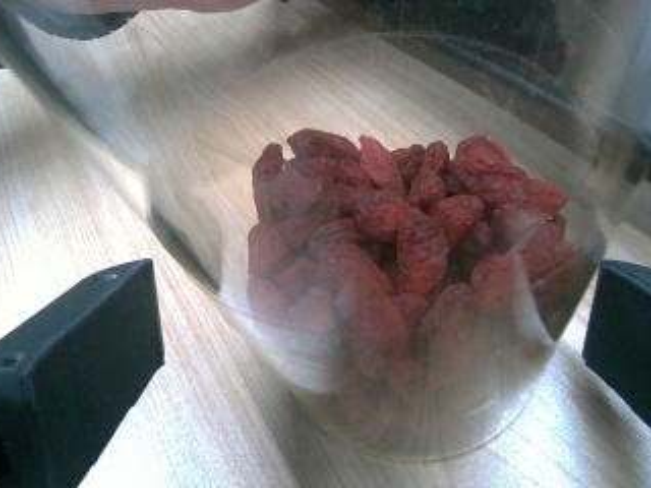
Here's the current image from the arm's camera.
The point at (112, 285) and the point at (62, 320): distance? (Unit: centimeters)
1.2 centimeters.
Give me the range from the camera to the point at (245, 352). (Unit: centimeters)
12.2 centimeters.
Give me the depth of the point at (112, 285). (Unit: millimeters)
76 millimeters.
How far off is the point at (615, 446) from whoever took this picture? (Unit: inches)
3.5 inches.
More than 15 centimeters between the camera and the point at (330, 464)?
No.
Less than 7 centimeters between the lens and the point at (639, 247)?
No.
